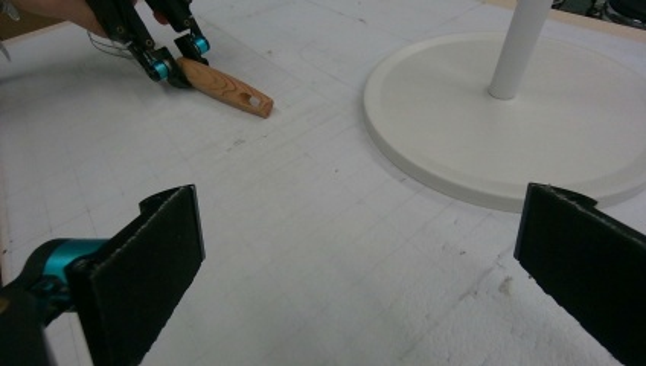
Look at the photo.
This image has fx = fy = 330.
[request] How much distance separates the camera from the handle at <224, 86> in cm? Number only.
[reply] 28.3
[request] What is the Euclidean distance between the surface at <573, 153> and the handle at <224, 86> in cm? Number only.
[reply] 25.9
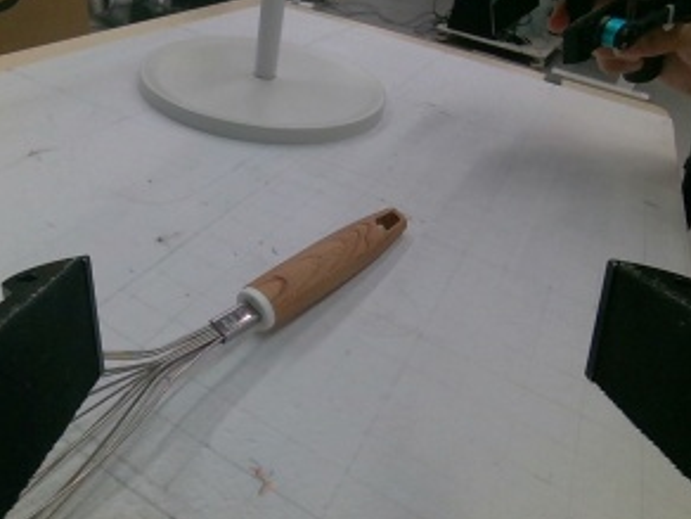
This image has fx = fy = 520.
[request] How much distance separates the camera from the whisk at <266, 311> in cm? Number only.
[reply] 21.1
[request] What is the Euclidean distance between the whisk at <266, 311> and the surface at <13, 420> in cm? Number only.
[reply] 14.7
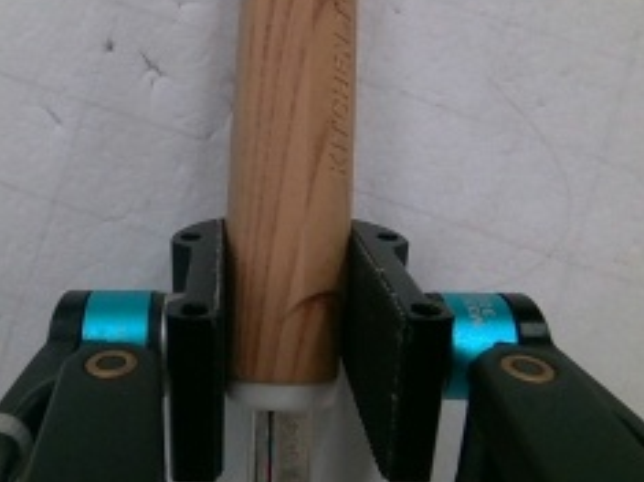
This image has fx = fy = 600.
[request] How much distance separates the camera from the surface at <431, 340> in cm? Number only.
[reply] 6.7
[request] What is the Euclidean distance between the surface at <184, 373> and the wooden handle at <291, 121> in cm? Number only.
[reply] 3.5
